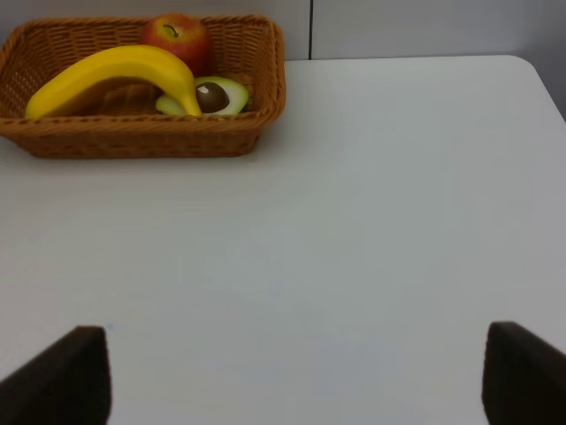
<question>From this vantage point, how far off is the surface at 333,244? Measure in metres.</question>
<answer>0.440 metres</answer>
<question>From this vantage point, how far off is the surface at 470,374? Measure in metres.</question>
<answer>0.364 metres</answer>
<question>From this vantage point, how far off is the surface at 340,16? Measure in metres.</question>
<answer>0.591 metres</answer>
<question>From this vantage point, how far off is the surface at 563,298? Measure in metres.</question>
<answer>0.405 metres</answer>
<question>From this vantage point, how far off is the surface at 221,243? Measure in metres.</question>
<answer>0.440 metres</answer>
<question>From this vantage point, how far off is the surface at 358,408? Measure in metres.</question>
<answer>0.348 metres</answer>
